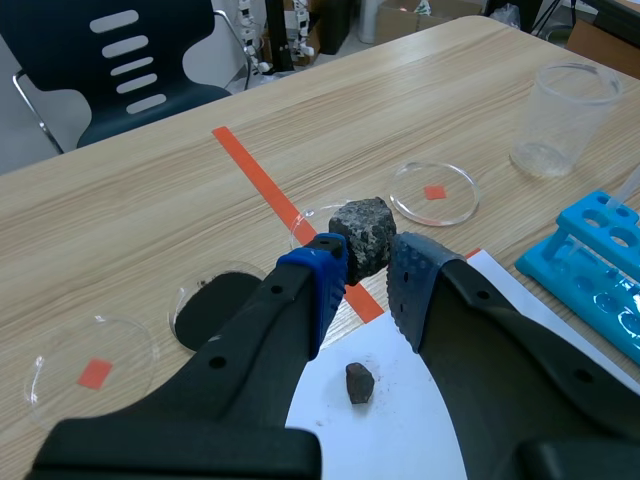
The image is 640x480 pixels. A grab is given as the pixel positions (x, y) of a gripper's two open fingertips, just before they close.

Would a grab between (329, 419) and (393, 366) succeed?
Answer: Yes

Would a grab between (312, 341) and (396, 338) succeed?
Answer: No

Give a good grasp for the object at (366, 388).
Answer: [[331, 386], [387, 383]]

